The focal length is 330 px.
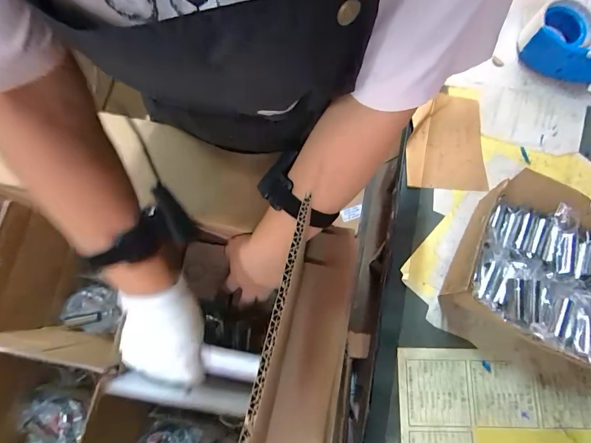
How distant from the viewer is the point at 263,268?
38.8 centimetres

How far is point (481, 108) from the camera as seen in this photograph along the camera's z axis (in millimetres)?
502

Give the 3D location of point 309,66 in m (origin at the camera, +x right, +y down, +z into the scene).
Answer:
(0.010, -0.103, 0.228)

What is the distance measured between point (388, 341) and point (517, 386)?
170 millimetres

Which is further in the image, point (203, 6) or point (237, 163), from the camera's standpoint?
point (237, 163)

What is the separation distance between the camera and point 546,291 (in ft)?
1.205

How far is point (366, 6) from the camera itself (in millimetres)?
195

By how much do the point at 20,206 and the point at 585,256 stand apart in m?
0.704

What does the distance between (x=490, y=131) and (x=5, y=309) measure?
0.717m

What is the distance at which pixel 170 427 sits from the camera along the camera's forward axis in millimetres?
479

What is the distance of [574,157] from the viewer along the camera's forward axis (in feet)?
1.579

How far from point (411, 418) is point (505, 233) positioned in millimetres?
263

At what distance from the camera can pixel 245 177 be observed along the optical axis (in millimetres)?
531

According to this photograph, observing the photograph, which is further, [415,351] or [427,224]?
[427,224]

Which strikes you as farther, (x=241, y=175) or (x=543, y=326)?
(x=241, y=175)

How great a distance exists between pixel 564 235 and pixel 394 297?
0.722 feet

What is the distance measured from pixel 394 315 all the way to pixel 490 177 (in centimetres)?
24.9

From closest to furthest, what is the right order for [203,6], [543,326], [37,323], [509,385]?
[203,6], [543,326], [509,385], [37,323]

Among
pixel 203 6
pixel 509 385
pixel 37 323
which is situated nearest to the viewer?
pixel 203 6

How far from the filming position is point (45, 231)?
0.482 m

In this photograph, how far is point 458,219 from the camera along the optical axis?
0.456 m

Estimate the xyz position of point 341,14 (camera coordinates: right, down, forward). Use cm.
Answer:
(2.7, -11.7, 19.5)

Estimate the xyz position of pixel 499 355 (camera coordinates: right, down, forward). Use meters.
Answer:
(0.264, 0.174, 0.398)
